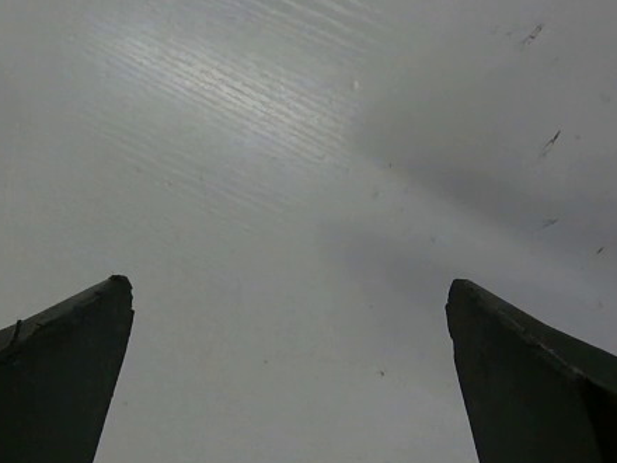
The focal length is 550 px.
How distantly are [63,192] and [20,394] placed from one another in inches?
7.99

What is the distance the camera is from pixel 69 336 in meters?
0.112

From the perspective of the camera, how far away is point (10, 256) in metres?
0.309

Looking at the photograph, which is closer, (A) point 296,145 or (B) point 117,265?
(A) point 296,145

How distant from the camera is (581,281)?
201 mm

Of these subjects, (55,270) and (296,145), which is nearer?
(296,145)

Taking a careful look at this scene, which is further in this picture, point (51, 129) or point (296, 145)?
point (51, 129)

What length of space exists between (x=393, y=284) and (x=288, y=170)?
0.210ft

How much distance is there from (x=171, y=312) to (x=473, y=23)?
194 millimetres

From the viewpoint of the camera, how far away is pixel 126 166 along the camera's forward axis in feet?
0.838

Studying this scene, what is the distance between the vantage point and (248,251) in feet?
0.819

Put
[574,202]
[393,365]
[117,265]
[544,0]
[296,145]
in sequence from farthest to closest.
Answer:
[117,265] → [393,365] → [296,145] → [574,202] → [544,0]

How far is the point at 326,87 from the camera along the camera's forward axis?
207 millimetres

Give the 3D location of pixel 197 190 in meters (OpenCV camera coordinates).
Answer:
(-0.050, -0.019, 0.247)

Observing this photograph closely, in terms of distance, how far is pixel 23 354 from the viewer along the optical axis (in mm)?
95

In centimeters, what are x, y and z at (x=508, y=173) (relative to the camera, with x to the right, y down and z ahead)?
(7.1, -2.1, 19.5)

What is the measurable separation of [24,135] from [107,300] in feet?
0.585

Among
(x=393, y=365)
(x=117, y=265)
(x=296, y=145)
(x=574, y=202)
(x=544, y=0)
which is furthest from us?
(x=117, y=265)

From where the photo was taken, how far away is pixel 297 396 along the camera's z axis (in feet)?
0.894

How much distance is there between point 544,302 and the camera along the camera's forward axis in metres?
0.209

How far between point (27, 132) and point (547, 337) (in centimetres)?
25.8

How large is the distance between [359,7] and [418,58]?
27 mm

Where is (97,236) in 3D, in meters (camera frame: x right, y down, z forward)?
(-0.107, 0.002, 0.279)
